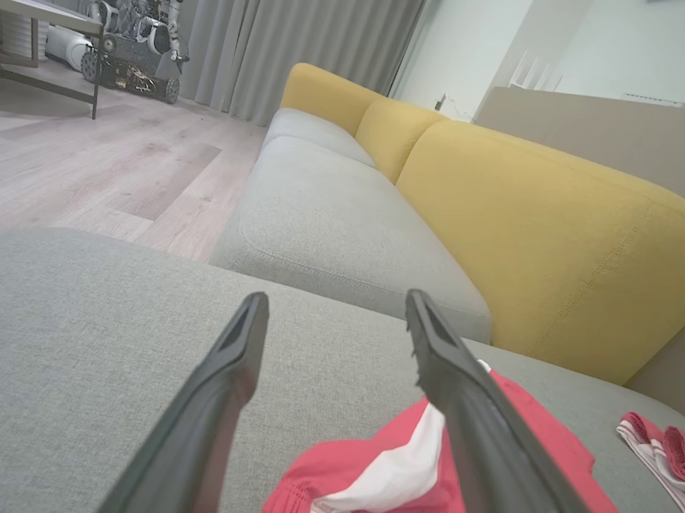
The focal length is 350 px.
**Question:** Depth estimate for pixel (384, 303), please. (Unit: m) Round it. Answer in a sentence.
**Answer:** Pixel (384, 303) is at a depth of 0.62 m.

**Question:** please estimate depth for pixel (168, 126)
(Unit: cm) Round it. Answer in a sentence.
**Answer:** Pixel (168, 126) lies at roughly 224 cm from the camera.

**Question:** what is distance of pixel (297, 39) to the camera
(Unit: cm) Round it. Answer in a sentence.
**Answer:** The distance between the lens and pixel (297, 39) is 323 cm.

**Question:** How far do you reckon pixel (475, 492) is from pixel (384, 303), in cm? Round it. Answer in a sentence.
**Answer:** The actual distance between pixel (475, 492) and pixel (384, 303) is close to 56 cm.

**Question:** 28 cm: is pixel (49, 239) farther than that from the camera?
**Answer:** Yes.

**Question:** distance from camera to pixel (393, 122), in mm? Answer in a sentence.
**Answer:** The camera sees pixel (393, 122) at a depth of 1929 mm.

